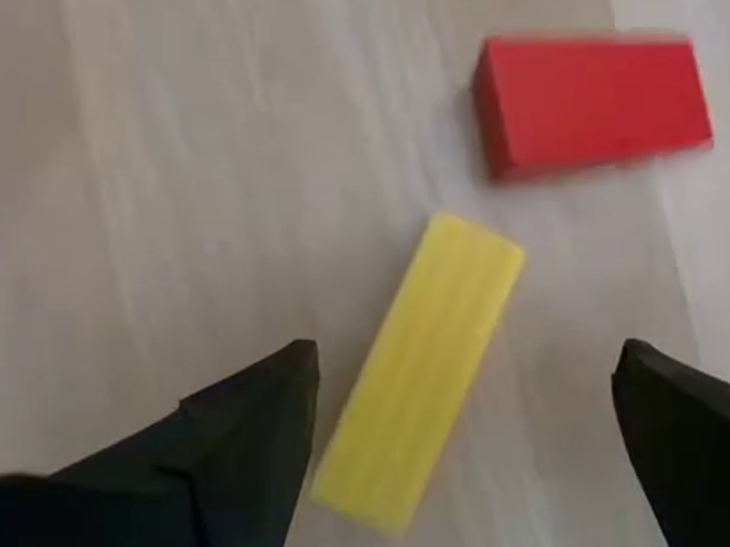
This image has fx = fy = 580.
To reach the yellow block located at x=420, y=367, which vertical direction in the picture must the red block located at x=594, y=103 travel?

Down.

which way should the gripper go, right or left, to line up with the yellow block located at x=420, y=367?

Left.

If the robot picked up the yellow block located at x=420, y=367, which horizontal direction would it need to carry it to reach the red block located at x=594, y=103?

Right.

